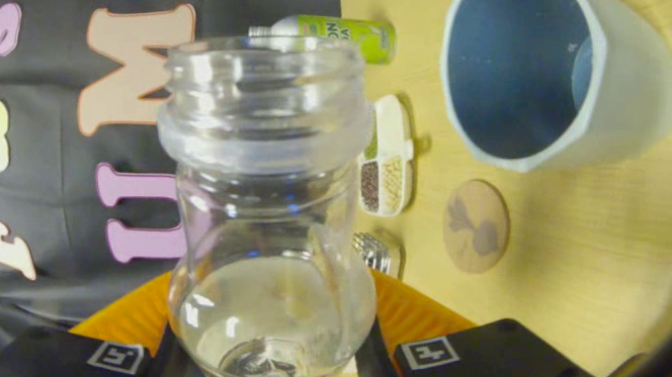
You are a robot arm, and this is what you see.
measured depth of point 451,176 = 11.8 in
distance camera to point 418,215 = 13.9 in
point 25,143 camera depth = 23.7 in
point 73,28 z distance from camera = 22.1 in
